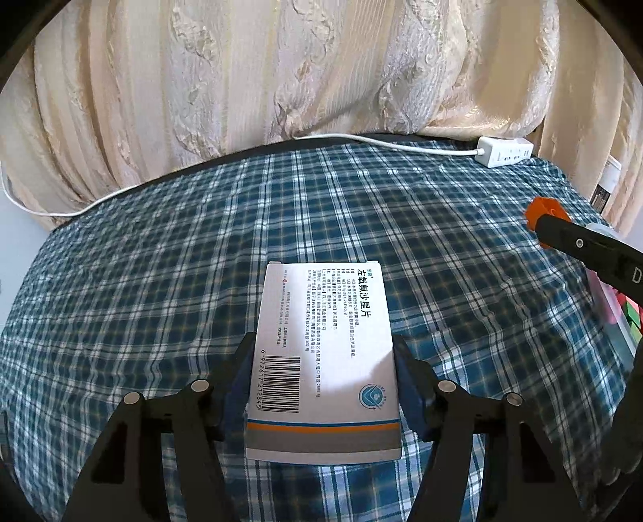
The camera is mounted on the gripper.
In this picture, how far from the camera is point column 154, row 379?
around 127 mm
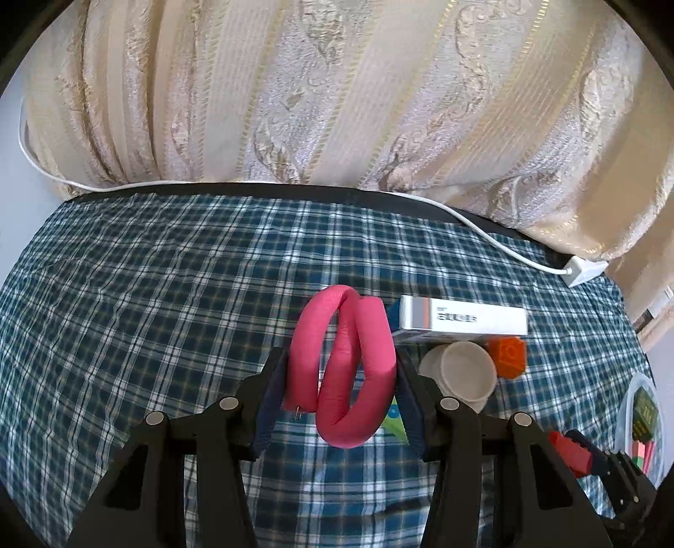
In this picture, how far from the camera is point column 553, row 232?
around 304 mm
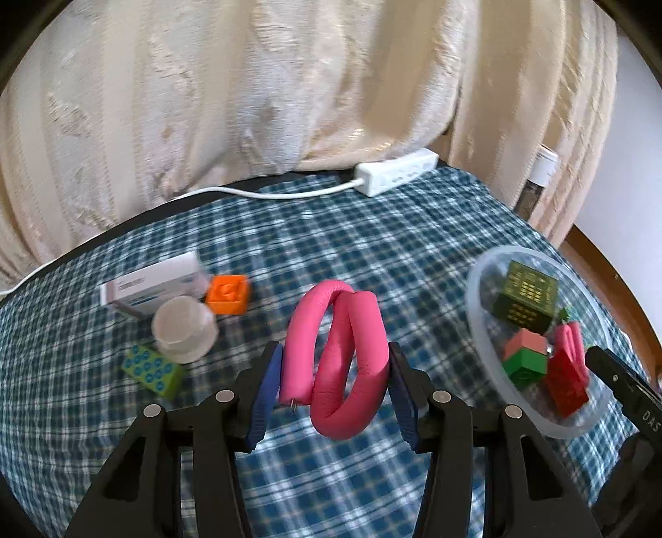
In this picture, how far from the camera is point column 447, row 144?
around 459 mm
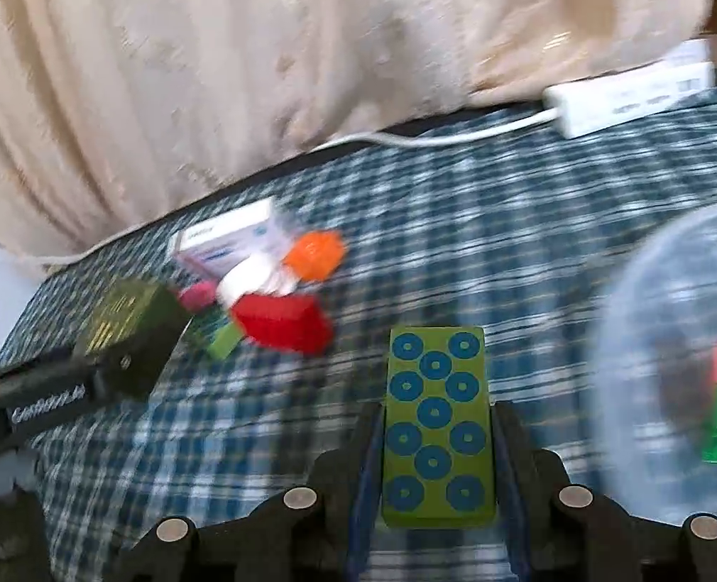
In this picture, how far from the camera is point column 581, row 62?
around 305 mm
